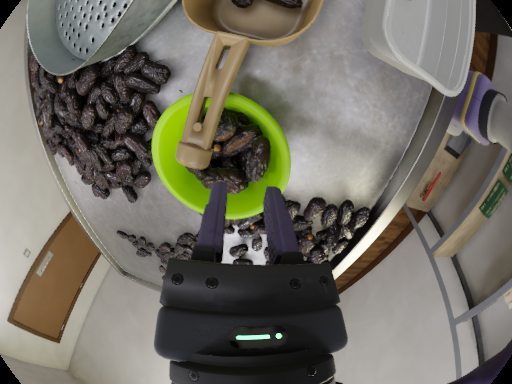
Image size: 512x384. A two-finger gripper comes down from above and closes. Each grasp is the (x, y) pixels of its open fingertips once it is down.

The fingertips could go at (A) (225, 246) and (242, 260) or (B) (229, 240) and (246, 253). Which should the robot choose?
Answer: B

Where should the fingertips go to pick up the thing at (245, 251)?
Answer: [[227, 238], [249, 255]]

